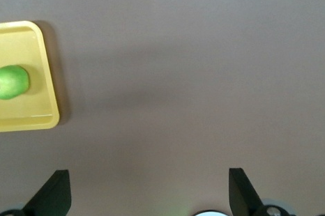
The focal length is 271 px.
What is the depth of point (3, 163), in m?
0.743
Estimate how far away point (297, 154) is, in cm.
66.9
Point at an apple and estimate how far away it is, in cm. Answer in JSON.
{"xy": [8, 81], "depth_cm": 60.0}
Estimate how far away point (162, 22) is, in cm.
60.9
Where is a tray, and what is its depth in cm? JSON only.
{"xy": [19, 123], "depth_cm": 68.5}
